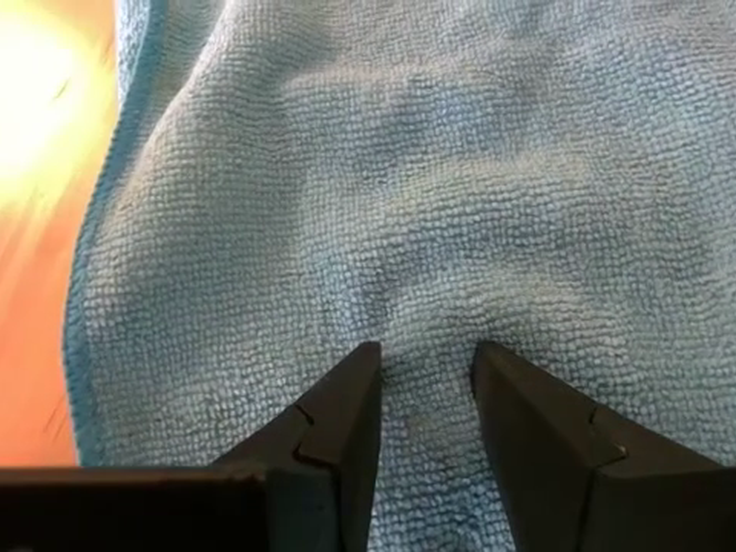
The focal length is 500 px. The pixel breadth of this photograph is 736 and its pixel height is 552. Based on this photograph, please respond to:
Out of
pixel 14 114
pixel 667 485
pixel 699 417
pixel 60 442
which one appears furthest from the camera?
pixel 14 114

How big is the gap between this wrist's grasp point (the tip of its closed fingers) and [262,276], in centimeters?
4.5

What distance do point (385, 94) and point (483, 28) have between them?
3.3 cm

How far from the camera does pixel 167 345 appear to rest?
0.369ft

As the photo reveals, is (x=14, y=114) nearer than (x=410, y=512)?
No

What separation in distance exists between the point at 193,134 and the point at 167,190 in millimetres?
16

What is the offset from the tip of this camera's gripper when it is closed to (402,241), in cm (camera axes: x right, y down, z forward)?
(-0.8, -2.8, 0.0)

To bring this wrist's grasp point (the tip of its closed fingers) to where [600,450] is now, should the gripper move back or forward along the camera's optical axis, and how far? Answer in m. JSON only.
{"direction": "back", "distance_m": 0.048}

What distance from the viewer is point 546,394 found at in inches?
3.03

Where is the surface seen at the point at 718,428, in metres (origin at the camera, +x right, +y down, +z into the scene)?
(0.068, 0.030, 0.092)

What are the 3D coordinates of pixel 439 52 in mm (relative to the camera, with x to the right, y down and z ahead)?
(18, -57, 125)

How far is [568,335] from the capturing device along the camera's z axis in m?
0.099

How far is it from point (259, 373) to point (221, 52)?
8.1 cm

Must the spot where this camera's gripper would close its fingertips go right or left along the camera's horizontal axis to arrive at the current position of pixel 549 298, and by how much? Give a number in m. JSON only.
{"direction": "right", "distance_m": 0.022}

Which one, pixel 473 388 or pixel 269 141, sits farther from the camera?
pixel 269 141

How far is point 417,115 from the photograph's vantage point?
0.120 m

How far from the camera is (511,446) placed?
0.083 m

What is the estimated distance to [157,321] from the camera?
0.113m

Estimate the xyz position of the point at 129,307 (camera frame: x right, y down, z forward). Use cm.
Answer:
(-5.3, 0.7, 11.2)

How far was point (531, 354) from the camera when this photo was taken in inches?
3.92

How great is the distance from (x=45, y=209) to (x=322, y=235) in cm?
7.5

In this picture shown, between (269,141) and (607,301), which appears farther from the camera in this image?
(269,141)

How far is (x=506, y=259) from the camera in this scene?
0.105m

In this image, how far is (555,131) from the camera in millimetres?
114

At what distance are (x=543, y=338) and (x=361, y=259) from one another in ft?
0.138

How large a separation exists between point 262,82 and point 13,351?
0.089 m

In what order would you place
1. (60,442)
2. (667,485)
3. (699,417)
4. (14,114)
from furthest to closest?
(14,114), (60,442), (699,417), (667,485)
